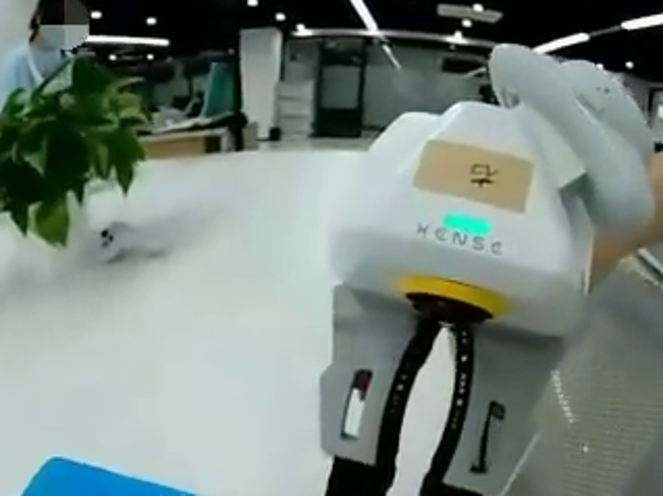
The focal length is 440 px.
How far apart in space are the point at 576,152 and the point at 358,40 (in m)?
5.673

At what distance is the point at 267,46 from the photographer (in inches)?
202.16

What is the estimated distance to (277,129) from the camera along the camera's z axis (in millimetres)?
5495

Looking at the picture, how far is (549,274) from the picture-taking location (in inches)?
3.31

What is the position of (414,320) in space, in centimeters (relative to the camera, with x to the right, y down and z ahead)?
(2.9, 2.5, 14.8)

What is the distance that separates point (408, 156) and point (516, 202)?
0.026 metres

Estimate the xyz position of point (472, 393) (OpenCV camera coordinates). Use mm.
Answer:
(48, 48, 137)

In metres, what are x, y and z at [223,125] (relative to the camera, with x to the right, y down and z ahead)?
(-0.486, -0.571, 1.897)

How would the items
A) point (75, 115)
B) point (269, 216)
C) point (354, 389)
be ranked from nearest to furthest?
point (354, 389) → point (75, 115) → point (269, 216)

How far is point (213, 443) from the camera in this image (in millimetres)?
289

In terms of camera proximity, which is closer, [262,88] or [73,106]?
[73,106]

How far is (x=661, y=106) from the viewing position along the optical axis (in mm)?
4566

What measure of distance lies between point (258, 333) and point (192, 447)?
0.161 metres

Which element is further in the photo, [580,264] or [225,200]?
[225,200]

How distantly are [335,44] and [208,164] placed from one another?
4.405m

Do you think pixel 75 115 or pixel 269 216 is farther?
pixel 269 216

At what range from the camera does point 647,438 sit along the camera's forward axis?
17.9 centimetres

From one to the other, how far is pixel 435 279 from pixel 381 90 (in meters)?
5.647

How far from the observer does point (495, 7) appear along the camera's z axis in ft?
14.211

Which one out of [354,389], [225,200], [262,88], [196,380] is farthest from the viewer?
[262,88]

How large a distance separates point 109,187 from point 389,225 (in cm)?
133.4

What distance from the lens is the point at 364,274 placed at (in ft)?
0.333

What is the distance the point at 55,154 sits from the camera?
20.03 inches
